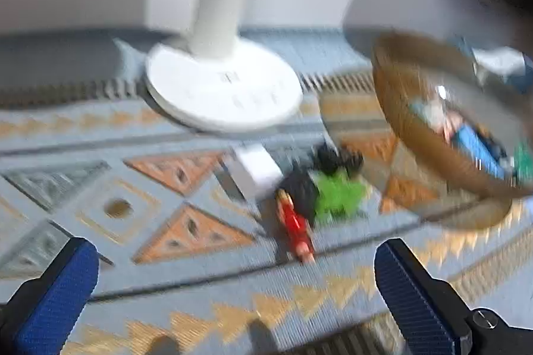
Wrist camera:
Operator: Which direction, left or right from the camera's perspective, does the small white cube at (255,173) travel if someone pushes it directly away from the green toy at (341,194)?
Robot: left
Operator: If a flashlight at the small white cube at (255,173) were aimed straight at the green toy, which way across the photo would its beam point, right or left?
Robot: right
